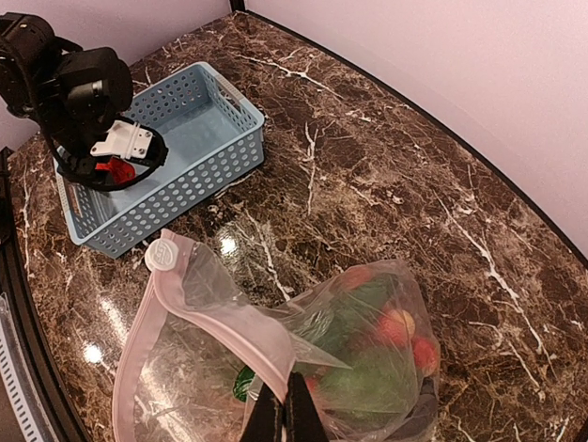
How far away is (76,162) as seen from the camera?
1.104 feet

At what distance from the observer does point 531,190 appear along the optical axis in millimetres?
430

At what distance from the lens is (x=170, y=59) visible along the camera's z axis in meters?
0.630

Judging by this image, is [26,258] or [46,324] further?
[26,258]

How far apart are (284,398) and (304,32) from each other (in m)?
0.740

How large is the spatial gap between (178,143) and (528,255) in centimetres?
57.3

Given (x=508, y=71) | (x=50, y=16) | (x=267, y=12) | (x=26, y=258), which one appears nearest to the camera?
(x=508, y=71)

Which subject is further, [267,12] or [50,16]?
[267,12]

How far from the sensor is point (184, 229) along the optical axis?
0.428 m

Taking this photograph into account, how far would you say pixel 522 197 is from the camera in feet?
1.406

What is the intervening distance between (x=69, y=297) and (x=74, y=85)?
1.008 ft

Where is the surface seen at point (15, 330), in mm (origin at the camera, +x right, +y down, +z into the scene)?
(-442, 175, 356)

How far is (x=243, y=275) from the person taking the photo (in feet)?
1.296

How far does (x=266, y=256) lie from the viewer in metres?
0.405

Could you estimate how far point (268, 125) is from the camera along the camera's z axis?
50.8 centimetres

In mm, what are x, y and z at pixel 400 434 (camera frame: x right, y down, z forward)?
(114, 223, 275)

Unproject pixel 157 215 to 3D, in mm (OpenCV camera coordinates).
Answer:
(-180, -7, 399)

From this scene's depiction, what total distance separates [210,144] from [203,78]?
0.397ft

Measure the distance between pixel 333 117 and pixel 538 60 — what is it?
33.3cm

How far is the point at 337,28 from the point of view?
1.856 feet

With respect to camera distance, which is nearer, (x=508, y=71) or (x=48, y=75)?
(x=48, y=75)

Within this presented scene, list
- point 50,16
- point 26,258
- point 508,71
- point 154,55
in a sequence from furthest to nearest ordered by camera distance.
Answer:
point 154,55 > point 50,16 > point 26,258 > point 508,71

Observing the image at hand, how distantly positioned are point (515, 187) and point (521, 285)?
0.168 meters
